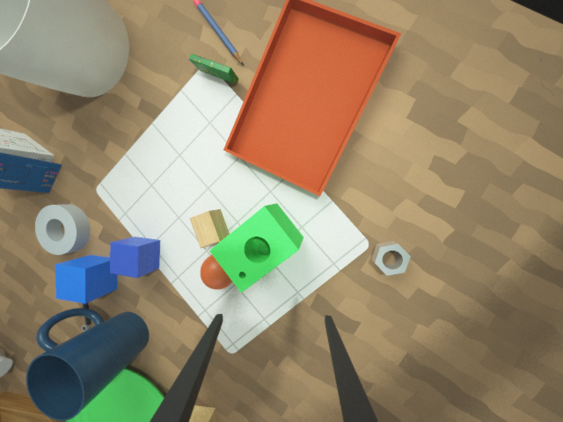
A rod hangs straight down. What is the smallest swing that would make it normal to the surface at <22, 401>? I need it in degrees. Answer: Approx. 90°.
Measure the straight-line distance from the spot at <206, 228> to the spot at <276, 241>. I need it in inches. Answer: Approx. 3.7 inches.
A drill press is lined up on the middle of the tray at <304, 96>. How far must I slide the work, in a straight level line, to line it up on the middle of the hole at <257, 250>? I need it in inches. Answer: Approx. 6.5 inches.
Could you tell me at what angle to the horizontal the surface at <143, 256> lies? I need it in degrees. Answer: Approx. 90°.
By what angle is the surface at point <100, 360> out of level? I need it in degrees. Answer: Approx. 87°.
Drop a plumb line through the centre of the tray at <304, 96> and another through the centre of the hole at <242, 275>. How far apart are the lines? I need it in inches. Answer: Approx. 7.6 inches.
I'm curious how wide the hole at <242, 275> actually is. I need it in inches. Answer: Approx. 0.3 inches.
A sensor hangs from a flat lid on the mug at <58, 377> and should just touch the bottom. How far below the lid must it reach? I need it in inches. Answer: Approx. 3.6 inches.
